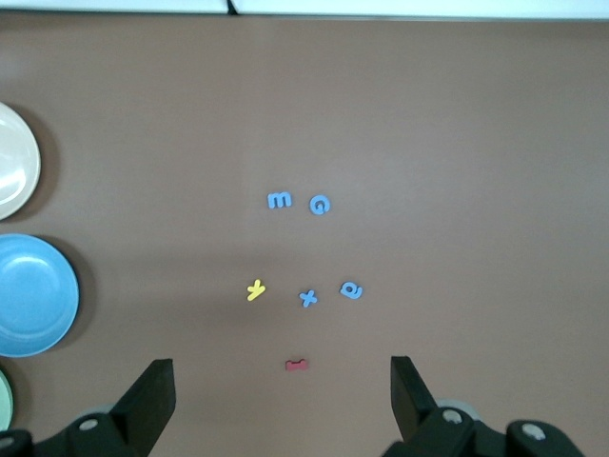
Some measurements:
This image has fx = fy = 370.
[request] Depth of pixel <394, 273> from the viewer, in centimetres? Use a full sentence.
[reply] The z-distance from the camera to pixel <394, 273> is 61.4 cm.
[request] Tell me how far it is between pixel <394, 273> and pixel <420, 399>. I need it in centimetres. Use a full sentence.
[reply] The estimated distance from pixel <420, 399> to pixel <394, 273> is 51.2 cm.
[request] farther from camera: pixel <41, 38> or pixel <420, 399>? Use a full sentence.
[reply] Depth comparison of pixel <41, 38> and pixel <420, 399>: the farther is pixel <41, 38>.
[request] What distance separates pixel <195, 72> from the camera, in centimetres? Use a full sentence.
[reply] The photo places pixel <195, 72> at a depth of 60.0 cm.
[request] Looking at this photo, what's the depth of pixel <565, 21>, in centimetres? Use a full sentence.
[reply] The camera is separated from pixel <565, 21> by 59.8 cm.
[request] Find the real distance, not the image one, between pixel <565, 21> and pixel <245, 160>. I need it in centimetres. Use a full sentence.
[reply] Measured point to point, pixel <565, 21> and pixel <245, 160> are 57.1 cm apart.
